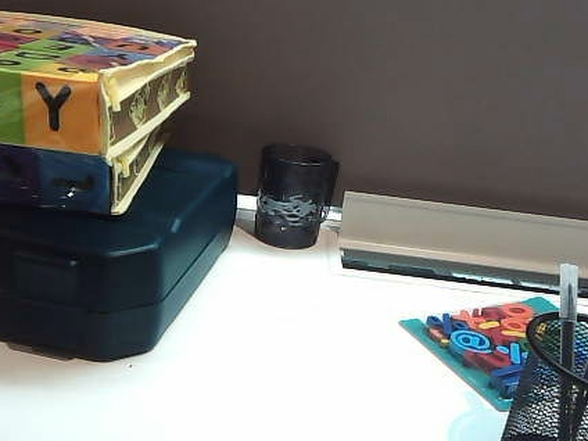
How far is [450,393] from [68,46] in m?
0.414

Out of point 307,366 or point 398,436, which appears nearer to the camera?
point 398,436

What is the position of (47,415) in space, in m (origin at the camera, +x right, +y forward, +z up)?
(-0.155, 0.394, -0.123)

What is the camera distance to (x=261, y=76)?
2.287ft

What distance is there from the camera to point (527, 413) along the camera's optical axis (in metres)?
0.370

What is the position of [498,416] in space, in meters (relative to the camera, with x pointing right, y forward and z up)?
(0.147, 0.453, -0.141)

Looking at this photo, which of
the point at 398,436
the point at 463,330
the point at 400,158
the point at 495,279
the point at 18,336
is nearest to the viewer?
the point at 398,436

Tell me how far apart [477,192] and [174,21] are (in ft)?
1.296

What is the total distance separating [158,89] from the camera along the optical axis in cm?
55.3

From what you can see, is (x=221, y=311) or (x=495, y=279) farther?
(x=495, y=279)

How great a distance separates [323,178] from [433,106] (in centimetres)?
15.1

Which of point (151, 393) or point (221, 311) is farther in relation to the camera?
point (221, 311)

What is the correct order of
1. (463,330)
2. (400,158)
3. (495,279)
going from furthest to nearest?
(400,158)
(495,279)
(463,330)

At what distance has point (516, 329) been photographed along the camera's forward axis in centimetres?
55.4

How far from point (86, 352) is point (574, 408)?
0.319 metres

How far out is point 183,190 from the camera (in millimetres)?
549

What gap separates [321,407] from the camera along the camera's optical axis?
0.437 meters

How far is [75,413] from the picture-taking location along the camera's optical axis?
399 millimetres

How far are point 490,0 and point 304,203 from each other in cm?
28.6

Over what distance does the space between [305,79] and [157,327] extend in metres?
0.349

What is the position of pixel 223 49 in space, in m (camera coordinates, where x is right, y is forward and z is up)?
(-0.076, 0.686, 0.185)

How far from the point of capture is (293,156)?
28.11 inches

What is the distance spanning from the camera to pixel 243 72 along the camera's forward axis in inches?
27.36
